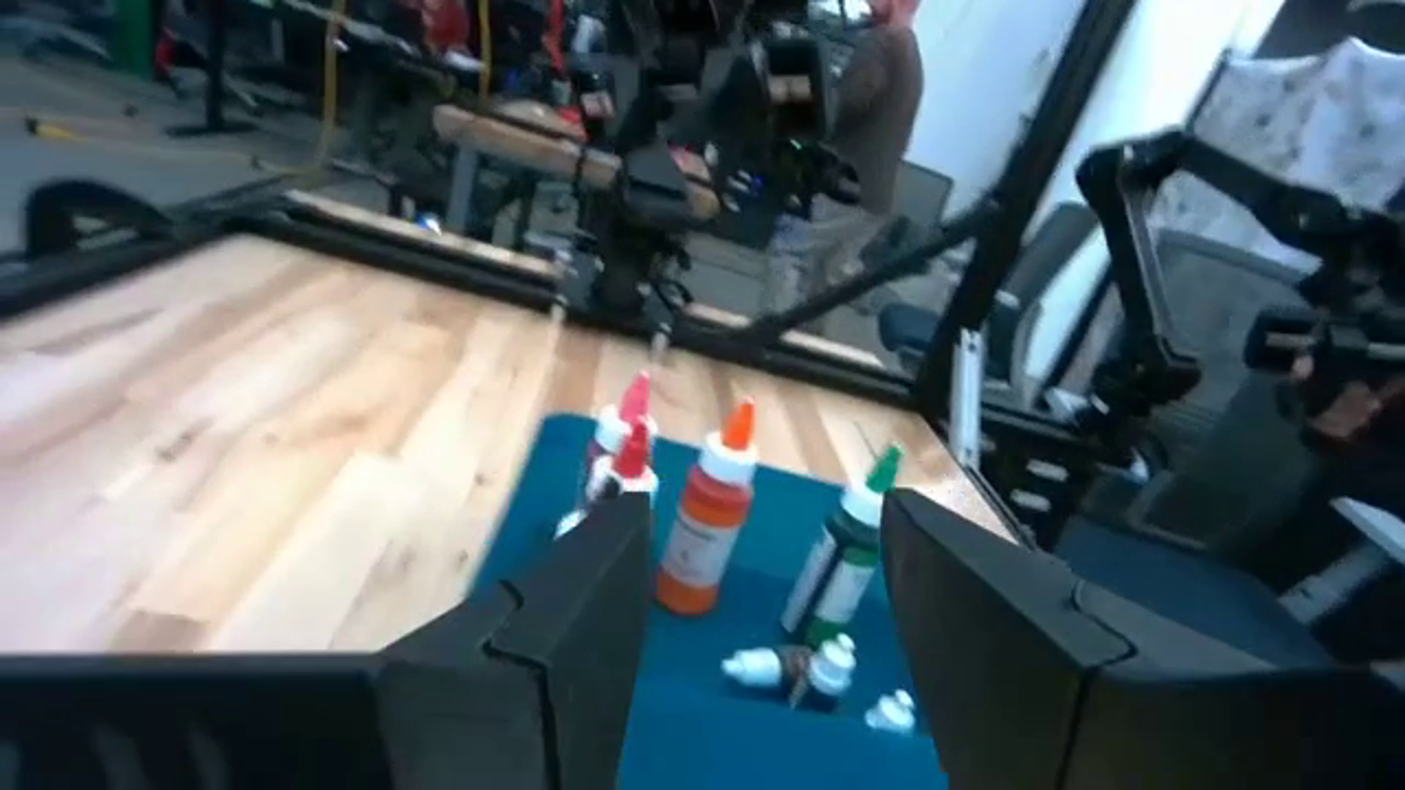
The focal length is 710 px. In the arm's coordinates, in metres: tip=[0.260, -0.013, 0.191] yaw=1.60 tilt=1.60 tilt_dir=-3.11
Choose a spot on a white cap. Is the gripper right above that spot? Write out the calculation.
White cap: at (754, 666)
Where the gripper would land: below the image
Offset right in the image ≈ 0.062 m
Offset up in the image ≈ 0.184 m
Image right, in the arm's axes = (cos(yaw), sin(yaw)) = (cos(1.60), sin(1.60)) = (-0.029, 1.000)
Image up, in the arm's axes = (-sin(yaw), cos(yaw)) = (-1.000, -0.029)
Move = offset right × image right + offset up × image up = 0.062 × (-0.029, 1.000) + 0.184 × (-1.000, -0.029) = (-0.186, 0.057) m
Target = tip + move = (0.260, -0.013) + (-0.186, 0.057) = (0.074, 0.044) m
Distance to move = √((-0.186)² + 0.057²) = 0.195 m
Lined up (within 0.02 m)? 0.195 ≥ 0.02, so no
